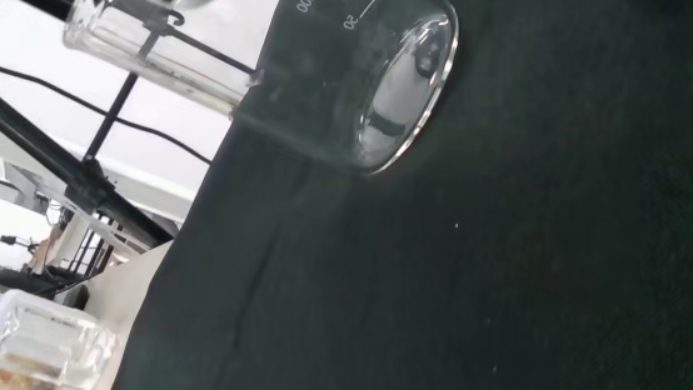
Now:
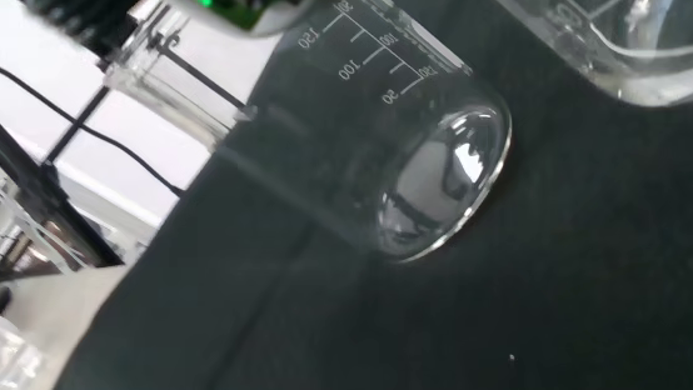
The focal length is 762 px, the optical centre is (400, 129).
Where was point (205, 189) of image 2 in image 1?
[227, 155]
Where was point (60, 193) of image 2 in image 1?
[106, 184]
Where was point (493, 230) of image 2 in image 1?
[445, 123]
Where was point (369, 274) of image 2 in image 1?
[353, 190]
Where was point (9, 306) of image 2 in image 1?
[88, 302]
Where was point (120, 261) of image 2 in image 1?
[170, 238]
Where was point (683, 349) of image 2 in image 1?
[582, 180]
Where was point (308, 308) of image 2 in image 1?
[308, 233]
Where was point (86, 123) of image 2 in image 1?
[119, 115]
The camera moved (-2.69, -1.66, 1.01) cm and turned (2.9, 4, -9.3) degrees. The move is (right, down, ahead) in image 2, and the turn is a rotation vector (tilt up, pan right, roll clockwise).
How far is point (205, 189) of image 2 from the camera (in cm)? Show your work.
Same point in image 1: (227, 155)
Lens distortion: small
With the camera's turn undone = (227, 155) rotated by (-2.9, -4, 9.3) degrees = (165, 161)
Disparity in x = 165 - 205 = -40 px
Pixels from centre = 165 - 400 = -235 px
Depth = (focal length · move right - pixels from centre · move ahead) / disparity = (762 · (-2.69) - (-235) · 1.01) / (-40) = (-2049.78 - (-237.35)) / (-40) = -1812.43 / (-40) = 45.3 cm
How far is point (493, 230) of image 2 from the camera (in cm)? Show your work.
Same point in image 1: (445, 123)
Lens distortion: small
With the camera's turn undone = (445, 123) rotated by (-2.9, -4, 9.3) degrees = (389, 164)
Disparity in x = 389 - 493 = -104 px
Pixels from centre = 389 - 400 = -11 px
Depth = (focal length · move right - pixels from centre · move ahead) / disparity = (762 · (-2.69) - (-11) · 1.01) / (-104) = (-2049.78 - (-11.11)) / (-104) = -2038.67 / (-104) = 19.6 cm
